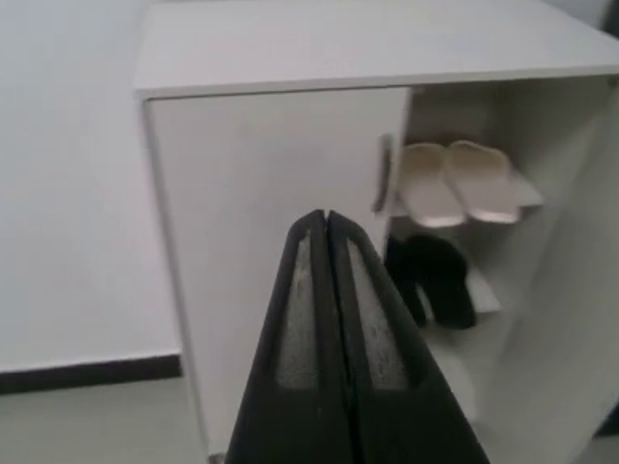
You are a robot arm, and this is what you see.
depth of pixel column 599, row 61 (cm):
46.2
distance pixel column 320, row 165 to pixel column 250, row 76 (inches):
4.0
